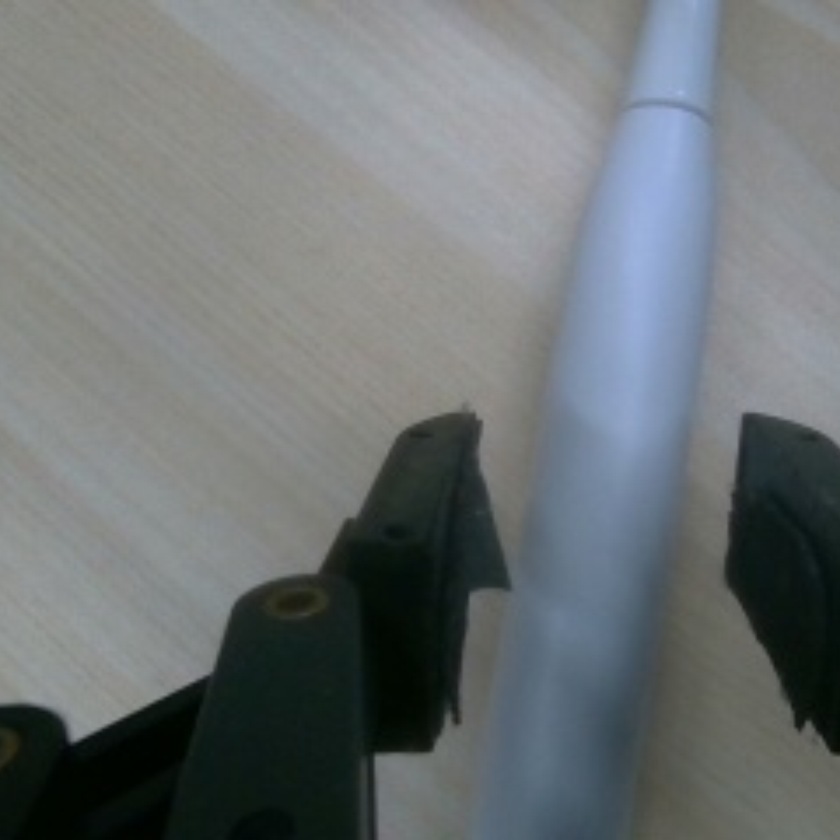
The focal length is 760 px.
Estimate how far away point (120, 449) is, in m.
0.149
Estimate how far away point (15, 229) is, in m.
0.152
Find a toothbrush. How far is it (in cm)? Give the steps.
Pixel: (624, 362)
Opposite edges: (545, 411), (687, 434)
Size in pixels = sqrt((687 - 545)**2 + (434 - 411)**2) = 144 px
Physical size ~ 2.5 cm
Distance = focal length * physical size / size in pixels = 760 * 2.5 / 144 = 13.2 cm
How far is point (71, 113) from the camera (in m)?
0.153
